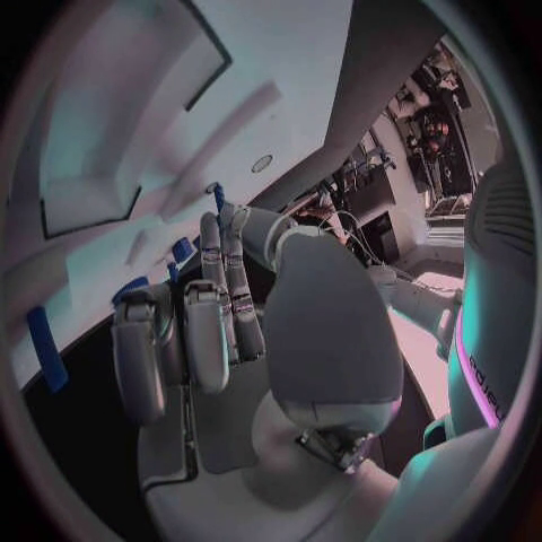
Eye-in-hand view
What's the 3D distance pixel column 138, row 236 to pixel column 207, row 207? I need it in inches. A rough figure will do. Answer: 3
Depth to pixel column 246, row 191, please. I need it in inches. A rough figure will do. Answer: 7
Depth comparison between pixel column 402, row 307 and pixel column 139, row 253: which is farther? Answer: pixel column 402, row 307
